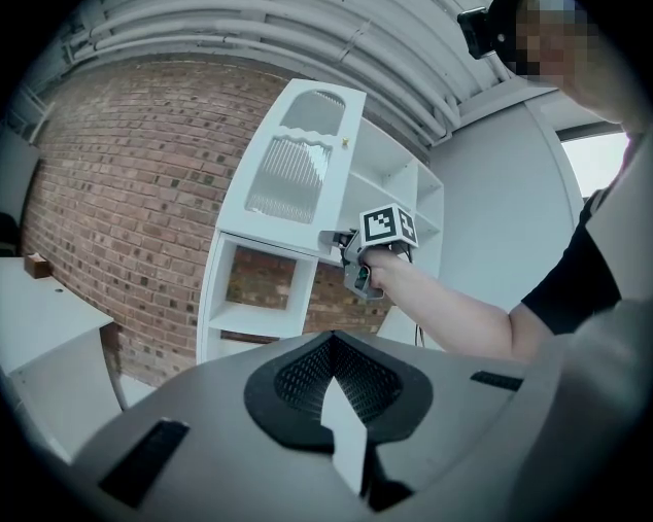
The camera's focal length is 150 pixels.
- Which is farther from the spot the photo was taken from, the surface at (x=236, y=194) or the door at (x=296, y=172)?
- The door at (x=296, y=172).
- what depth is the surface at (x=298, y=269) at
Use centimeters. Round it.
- About 62 cm.
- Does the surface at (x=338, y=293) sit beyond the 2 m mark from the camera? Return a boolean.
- False
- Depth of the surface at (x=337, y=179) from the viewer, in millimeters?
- About 443 mm.
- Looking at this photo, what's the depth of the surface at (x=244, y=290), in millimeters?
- About 661 mm.
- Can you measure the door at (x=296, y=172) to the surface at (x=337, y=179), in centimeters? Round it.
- About 13 cm.
